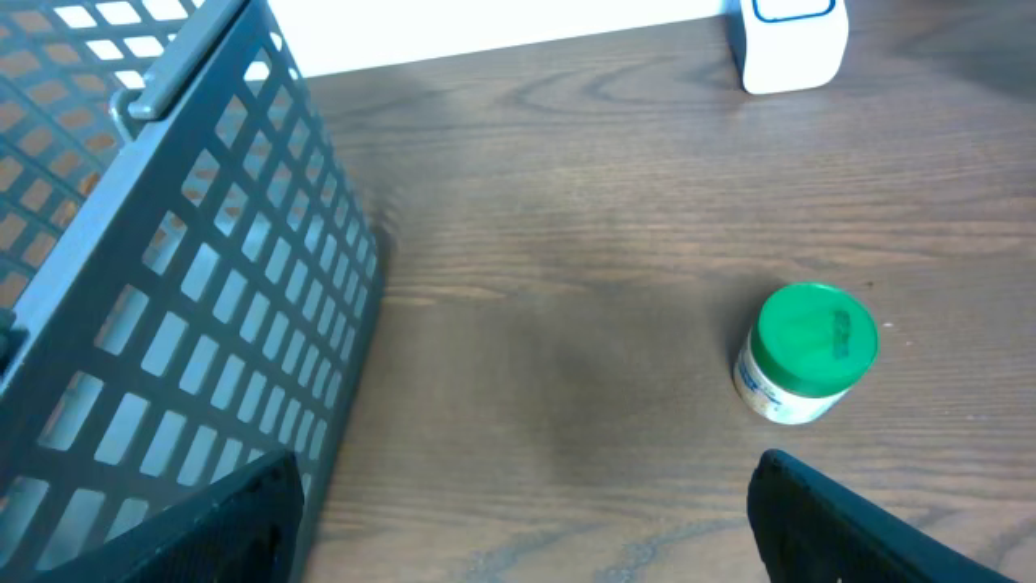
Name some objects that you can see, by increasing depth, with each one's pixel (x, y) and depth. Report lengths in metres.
1. gray plastic basket: [211, 303], 0.246 m
2. small jar with green lid: [808, 345], 0.299 m
3. white plastic container: [779, 46], 0.473 m

